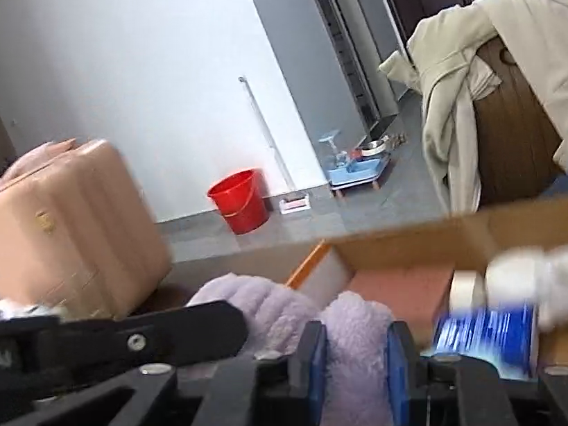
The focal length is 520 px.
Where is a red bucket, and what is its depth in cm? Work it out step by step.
Pixel: (236, 202)
Edge pixels: (220, 215), (266, 187)
Apparent size = √((266 - 220)² + (215 - 187)²) = 54 px
True size ≈ 32.5 cm
Distance = focal length × true size / apparent size = 520 × 32.5 / 54 = 313.0 cm
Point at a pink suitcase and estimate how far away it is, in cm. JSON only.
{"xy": [70, 232], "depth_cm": 55.0}
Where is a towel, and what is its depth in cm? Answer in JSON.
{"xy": [354, 356], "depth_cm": 13.2}
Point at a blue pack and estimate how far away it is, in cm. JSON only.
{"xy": [486, 334], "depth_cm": 33.6}
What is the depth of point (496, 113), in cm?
98.5
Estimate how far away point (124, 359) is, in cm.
20.4
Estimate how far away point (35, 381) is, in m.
0.171
